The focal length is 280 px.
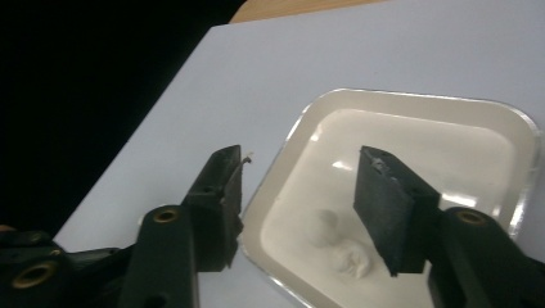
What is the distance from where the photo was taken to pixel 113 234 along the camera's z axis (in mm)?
333

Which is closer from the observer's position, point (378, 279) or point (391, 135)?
point (378, 279)

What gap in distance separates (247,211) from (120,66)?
0.752 m

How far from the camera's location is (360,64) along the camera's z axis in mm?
256

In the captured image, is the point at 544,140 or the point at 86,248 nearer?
the point at 544,140

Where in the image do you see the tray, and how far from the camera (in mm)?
(413, 96), 188 mm

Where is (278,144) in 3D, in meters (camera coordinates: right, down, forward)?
(0.006, -0.009, 0.261)

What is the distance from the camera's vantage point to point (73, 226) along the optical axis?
0.400 meters

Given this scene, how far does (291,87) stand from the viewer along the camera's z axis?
0.294 meters

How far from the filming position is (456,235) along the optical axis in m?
0.063

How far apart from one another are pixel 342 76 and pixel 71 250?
401 millimetres

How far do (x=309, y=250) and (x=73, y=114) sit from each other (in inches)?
32.84

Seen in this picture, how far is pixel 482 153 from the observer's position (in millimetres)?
162

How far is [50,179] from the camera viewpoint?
80.0cm

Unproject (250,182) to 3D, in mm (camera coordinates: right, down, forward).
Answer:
(-20, 27, 256)

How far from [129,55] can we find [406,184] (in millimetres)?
875

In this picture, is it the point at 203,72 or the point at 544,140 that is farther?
the point at 203,72

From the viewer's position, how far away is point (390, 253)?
0.084 meters
